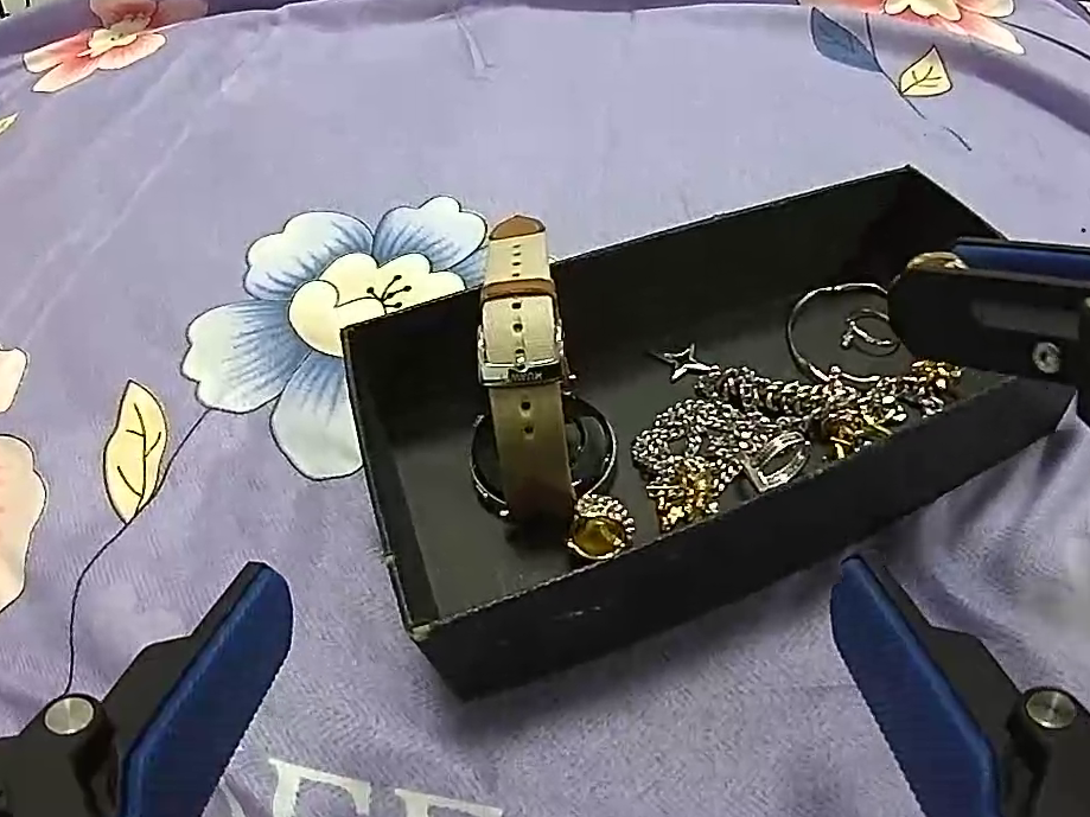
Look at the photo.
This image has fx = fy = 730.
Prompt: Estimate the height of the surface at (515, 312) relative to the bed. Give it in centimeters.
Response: 5.4 cm

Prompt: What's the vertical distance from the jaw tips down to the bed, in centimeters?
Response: 4.8 cm

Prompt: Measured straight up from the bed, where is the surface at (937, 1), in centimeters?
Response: 2.2 cm

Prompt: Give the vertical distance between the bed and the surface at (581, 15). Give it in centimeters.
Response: 0.0 cm

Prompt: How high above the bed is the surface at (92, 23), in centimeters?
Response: 3.6 cm

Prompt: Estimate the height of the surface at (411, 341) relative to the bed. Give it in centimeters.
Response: 2.9 cm

